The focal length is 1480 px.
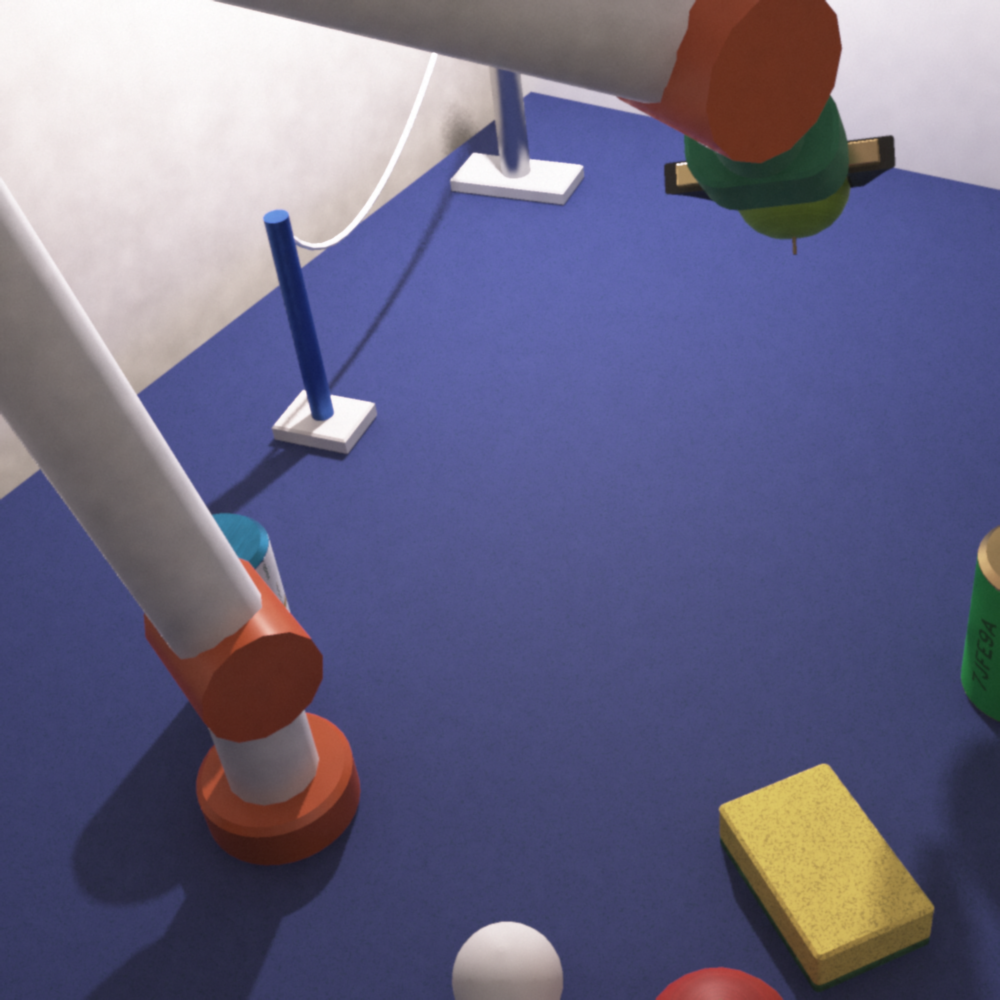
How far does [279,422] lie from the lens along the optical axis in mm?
1158

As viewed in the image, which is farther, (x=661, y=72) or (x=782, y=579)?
(x=782, y=579)

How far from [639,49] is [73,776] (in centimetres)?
59.1

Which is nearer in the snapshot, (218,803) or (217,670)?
(217,670)

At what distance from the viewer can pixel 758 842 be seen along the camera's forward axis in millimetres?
797

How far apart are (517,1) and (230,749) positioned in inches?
17.67

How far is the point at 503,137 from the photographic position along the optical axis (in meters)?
1.381

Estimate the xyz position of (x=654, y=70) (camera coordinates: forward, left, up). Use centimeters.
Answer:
(58.7, -6.1, 17.0)

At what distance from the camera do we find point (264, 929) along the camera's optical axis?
829mm

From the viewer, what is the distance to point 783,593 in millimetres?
980

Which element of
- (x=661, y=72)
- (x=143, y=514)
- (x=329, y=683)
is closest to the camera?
(x=661, y=72)

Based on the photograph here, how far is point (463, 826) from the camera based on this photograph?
867mm

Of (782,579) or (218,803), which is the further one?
(782,579)

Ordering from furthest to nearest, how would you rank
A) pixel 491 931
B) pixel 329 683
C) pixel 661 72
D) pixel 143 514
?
pixel 329 683, pixel 491 931, pixel 143 514, pixel 661 72

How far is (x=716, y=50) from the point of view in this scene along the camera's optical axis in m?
0.568

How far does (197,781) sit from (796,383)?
1.820 ft

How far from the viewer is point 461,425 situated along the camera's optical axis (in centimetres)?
115.4

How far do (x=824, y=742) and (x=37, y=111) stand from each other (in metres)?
0.738

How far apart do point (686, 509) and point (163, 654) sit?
1.355 feet

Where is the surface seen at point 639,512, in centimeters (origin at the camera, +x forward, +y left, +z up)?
(105.6, -10.0, -0.9)

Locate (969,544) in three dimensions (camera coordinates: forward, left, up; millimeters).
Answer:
(996, -316, -30)

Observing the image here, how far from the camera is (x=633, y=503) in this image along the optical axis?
3.490 ft

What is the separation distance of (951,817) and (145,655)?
0.527 meters
